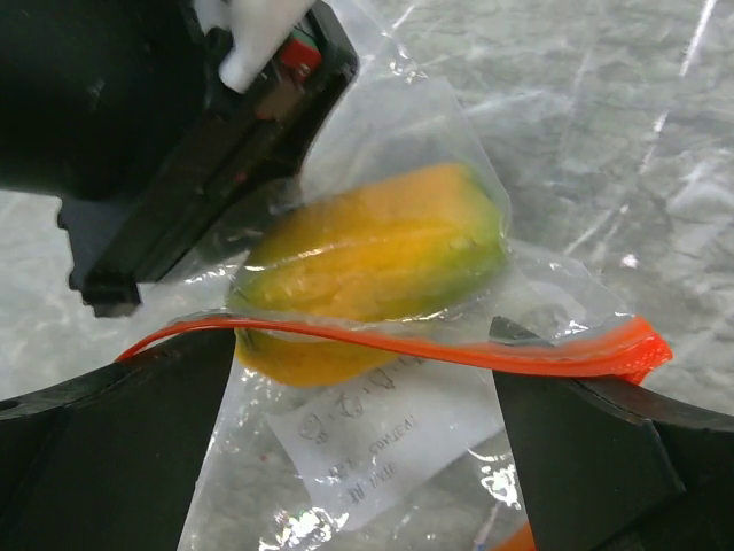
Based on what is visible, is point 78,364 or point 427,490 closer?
point 427,490

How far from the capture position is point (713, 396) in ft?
0.514

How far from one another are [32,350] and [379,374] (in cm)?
21.0

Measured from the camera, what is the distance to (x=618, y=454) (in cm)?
7.1

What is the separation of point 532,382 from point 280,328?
7.1cm

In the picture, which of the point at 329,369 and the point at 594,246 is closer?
the point at 329,369

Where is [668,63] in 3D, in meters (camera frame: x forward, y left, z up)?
(0.177, -0.116, 0.083)

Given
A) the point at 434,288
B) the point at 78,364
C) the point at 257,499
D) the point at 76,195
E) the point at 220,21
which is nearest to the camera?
the point at 220,21

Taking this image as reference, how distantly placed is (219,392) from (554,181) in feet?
0.488

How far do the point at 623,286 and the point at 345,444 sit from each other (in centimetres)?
13.0

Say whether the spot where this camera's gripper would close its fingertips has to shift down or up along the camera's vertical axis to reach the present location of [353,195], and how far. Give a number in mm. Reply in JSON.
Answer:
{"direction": "up", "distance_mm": 45}

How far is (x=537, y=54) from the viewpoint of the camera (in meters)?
0.193

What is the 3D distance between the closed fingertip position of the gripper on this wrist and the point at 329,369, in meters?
0.017

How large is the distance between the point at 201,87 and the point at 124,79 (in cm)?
2.0

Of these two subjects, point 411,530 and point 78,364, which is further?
point 78,364

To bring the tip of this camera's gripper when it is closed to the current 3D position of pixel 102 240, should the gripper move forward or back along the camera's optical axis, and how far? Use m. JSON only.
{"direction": "back", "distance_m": 0.040}

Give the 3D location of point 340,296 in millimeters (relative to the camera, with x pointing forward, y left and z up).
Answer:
(141, 11, -7)

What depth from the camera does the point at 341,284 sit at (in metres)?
0.140

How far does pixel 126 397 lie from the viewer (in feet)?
0.285

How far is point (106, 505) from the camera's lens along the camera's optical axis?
81 millimetres

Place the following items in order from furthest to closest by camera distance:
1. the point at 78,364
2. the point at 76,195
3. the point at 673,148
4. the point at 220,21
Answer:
the point at 78,364 > the point at 673,148 > the point at 76,195 > the point at 220,21

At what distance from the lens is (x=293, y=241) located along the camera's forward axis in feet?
0.482

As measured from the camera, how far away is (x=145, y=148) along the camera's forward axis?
3.71 inches

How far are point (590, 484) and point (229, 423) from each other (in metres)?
0.174

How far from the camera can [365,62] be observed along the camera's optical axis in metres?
0.218

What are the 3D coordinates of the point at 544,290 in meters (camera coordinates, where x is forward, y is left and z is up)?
(0.177, -0.066, -0.007)

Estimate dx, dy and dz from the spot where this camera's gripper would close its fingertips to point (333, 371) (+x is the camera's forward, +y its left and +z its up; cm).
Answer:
(0.3, 0.9, -1.5)
